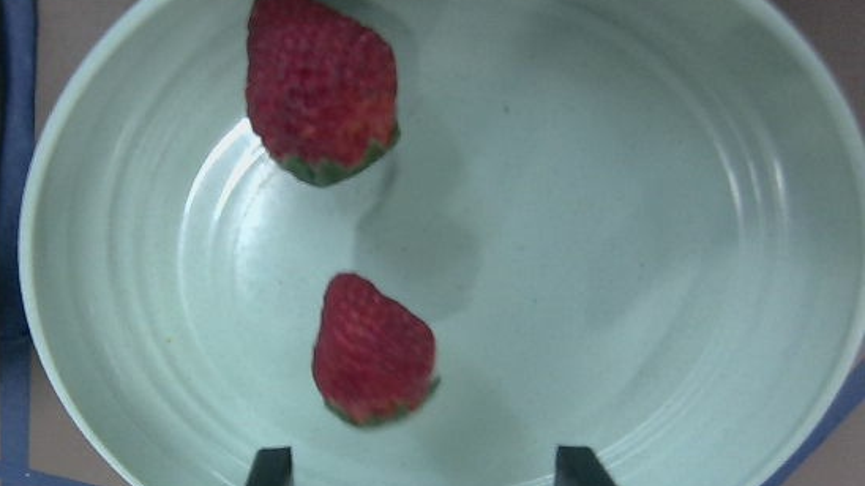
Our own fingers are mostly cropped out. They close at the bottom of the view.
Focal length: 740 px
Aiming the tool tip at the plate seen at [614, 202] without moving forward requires 45 millimetres to the right and 58 millimetres up.
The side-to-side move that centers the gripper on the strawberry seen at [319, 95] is 21 millimetres to the left.
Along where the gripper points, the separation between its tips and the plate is 28 millimetres.
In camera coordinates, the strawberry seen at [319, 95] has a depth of 139 millimetres.
